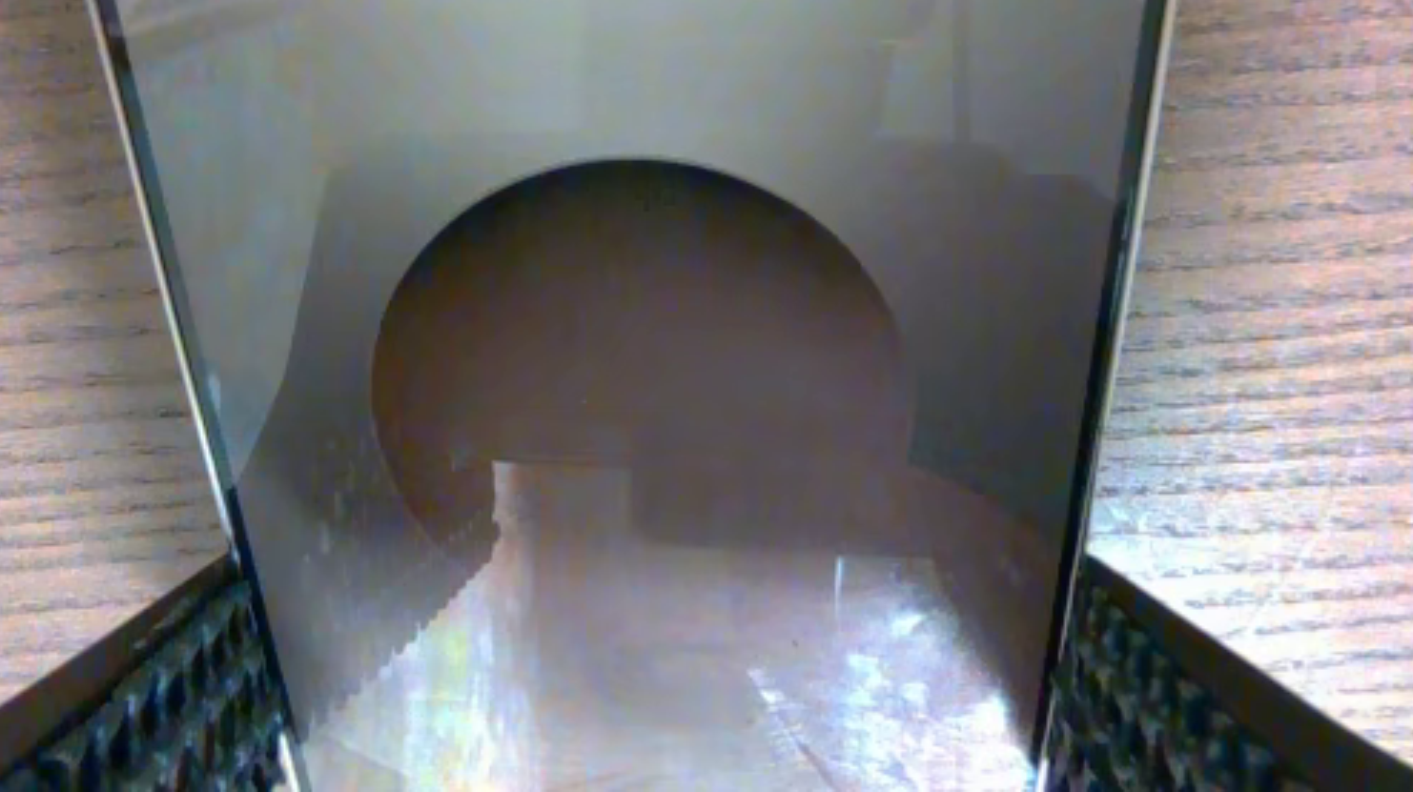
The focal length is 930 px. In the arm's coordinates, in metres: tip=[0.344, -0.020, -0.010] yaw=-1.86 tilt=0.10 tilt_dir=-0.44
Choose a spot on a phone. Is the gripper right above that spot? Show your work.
Phone: at (636, 58)
Going straight down, the gripper lands at: (676, 607)
Offset right in the image ≈ -0.003 m
Offset up in the image ≈ 0.056 m
Image right, in the arm's axes = (cos(yaw), sin(yaw)) = (cos(-1.86), sin(-1.86)) = (-0.285, -0.958)
Image up, in the arm's axes = (-sin(yaw), cos(yaw)) = (0.958, -0.285)
Move = offset right × image right + offset up × image up = -0.003 × (-0.285, -0.958) + 0.056 × (0.958, -0.285) = (0.055, -0.013) m
Goal = tip + move = (0.344, -0.020) + (0.055, -0.013) = (0.399, -0.033) m
Length of the move = √(0.055² + (-0.013)²) = 0.057 m
Lined up (within 0.02 m)? 0.057 ≥ 0.02, so no
